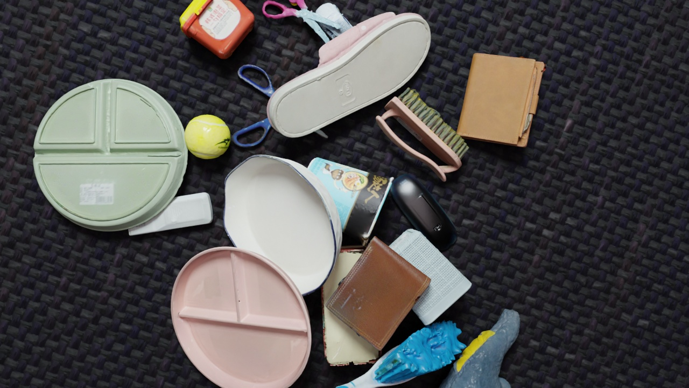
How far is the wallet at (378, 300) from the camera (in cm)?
68.2
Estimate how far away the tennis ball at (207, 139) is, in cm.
72.5
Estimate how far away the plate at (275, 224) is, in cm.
69.5
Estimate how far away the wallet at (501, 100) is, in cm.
74.8
